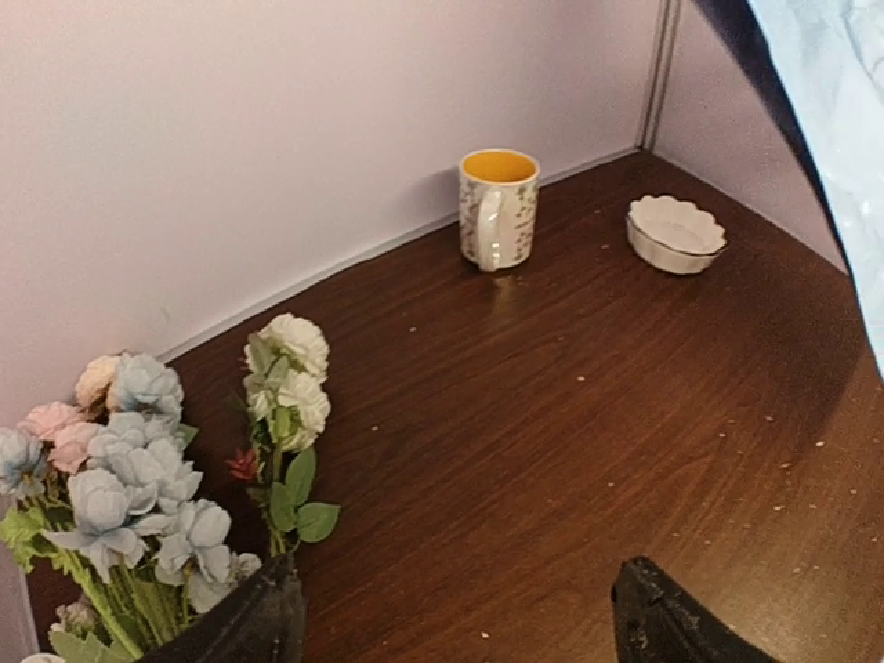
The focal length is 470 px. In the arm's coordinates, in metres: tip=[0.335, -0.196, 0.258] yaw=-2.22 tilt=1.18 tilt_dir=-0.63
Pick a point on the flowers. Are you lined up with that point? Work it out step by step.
Flowers: pixel (140, 470)
Where the gripper would land, going straight down: (468, 662)
Offset right in the image ≈ -0.199 m
Offset up in the image ≈ 0.077 m
Image right, in the arm's axes = (cos(yaw), sin(yaw)) = (cos(-2.22), sin(-2.22)) = (-0.605, -0.797)
Image up, in the arm's axes = (-sin(yaw), cos(yaw)) = (0.797, -0.605)
Move = offset right × image right + offset up × image up = -0.199 × (-0.605, -0.797) + 0.077 × (0.797, -0.605) = (0.182, 0.112) m
New position = tip + move = (0.335, -0.196) + (0.182, 0.112) = (0.517, -0.084) m
Distance to move = √(0.182² + 0.112²) = 0.214 m
Lined up (within 0.02 m)? 0.214 ≥ 0.02, so no
